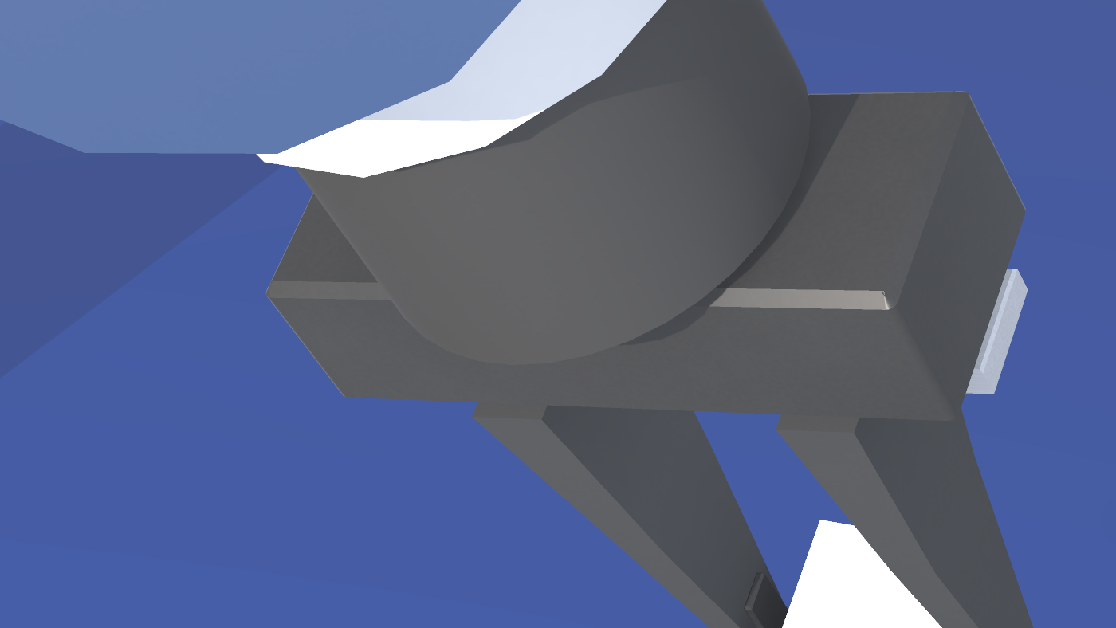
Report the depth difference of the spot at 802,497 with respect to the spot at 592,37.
About 24.1 inches.
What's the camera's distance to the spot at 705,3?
About 17.2 inches.
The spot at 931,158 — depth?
About 18.0 inches.
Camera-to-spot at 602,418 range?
About 20.7 inches.
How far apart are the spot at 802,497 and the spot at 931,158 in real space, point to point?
About 22.7 inches.
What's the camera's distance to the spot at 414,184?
About 17.1 inches.
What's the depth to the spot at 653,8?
About 16.6 inches.
